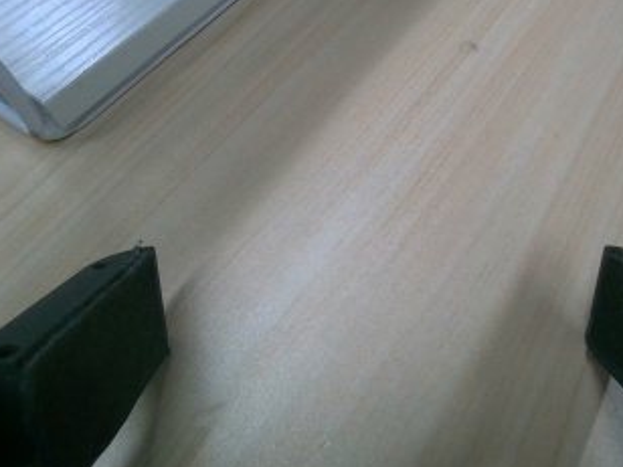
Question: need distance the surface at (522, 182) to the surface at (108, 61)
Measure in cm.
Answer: 11.8 centimeters.

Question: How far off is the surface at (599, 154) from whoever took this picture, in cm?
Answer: 11.9 centimeters.

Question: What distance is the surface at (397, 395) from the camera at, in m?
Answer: 0.092 meters.

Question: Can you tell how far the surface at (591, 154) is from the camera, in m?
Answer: 0.119 meters.

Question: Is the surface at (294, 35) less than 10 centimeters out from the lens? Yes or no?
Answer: No.

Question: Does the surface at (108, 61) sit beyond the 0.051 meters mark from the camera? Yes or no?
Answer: Yes.

